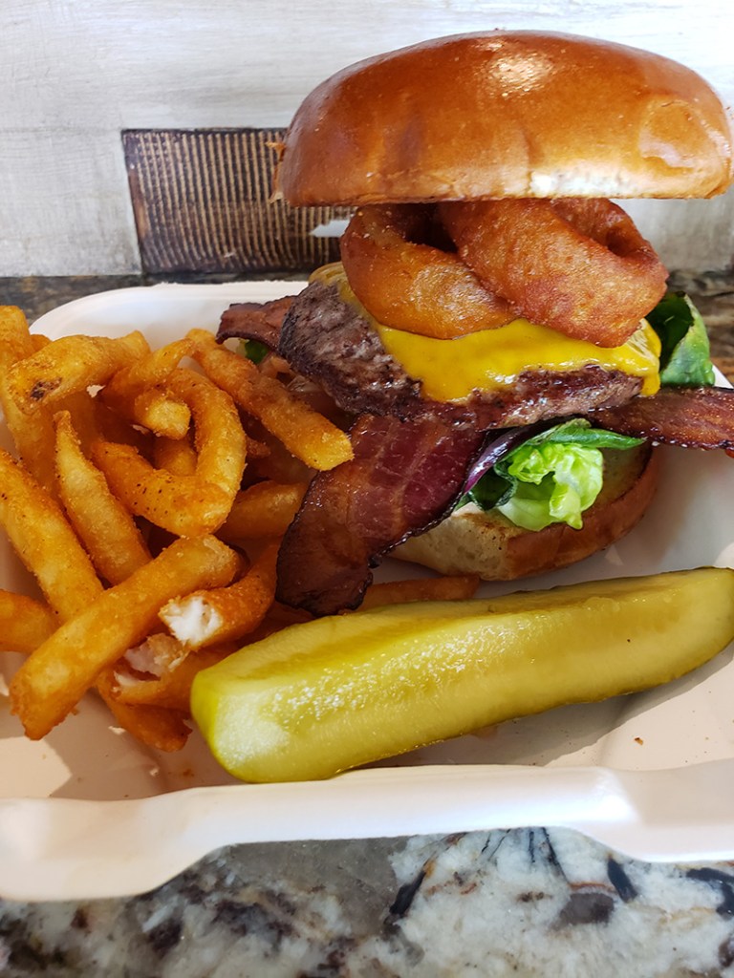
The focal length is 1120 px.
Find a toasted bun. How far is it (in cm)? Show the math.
Pixel: (539, 546)
Edges: (391, 555), (655, 488)
Size in pixels = √((655 - 391)² + (555 - 488)²) = 272 px
Real size ≈ 7.8 cm
Distance = focal length × real size / size in pixels = 1120 × 7.8 / 272 = 32.1 cm
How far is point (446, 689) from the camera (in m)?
0.26
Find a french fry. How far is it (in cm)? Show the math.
Pixel: (112, 629)
Edges: (15, 712), (217, 540)
Size in pixels = √((217 - 15)² + (712 - 540)²) = 265 px
Real size ≈ 6.0 cm
Distance = focal length × real size / size in pixels = 1120 × 6.0 / 265 = 25.4 cm
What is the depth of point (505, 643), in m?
0.26
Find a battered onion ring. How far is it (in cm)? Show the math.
Pixel: (562, 262)
Edges: (439, 209), (658, 299)
Size in pixels = √((658 - 439)² + (299 - 209)²) = 237 px
Real size ≈ 5.8 cm
Distance = focal length × real size / size in pixels = 1120 × 5.8 / 237 = 27.4 cm
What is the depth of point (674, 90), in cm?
26.5
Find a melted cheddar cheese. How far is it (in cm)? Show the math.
Pixel: (503, 352)
Edges: (313, 276), (658, 367)
Size in pixels = √((658 - 313)² + (367 - 276)²) = 357 px
Real size ≈ 9.1 cm
Distance = focal length × real size / size in pixels = 1120 × 9.1 / 357 = 28.5 cm
